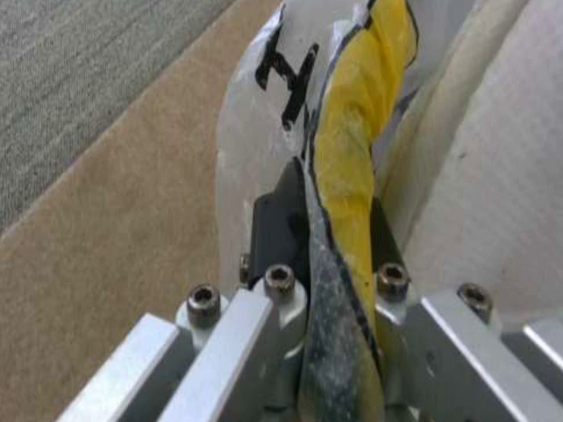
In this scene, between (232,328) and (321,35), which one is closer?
(232,328)

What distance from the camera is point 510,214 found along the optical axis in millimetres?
140

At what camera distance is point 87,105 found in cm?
53.5

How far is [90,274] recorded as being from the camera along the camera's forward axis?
0.43 meters

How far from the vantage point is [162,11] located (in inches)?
26.14

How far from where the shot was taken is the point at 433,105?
141mm

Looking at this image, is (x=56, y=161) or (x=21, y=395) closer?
(x=21, y=395)

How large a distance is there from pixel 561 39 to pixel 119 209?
46.1cm

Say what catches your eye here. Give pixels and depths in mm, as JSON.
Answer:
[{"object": "yellow wrapper", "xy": [362, 111], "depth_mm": 113}]

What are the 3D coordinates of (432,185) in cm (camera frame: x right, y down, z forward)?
(5.7, -0.7, 14.4)

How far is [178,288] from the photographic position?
0.45m

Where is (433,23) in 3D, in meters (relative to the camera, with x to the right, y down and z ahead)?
(0.056, -0.052, 0.138)

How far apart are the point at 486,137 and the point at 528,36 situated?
0.097 feet

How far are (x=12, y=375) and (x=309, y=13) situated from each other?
398mm

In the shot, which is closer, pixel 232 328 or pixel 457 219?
pixel 232 328

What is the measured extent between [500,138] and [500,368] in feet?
0.28

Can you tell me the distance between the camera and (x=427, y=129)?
142 millimetres

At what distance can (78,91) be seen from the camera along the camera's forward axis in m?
0.54
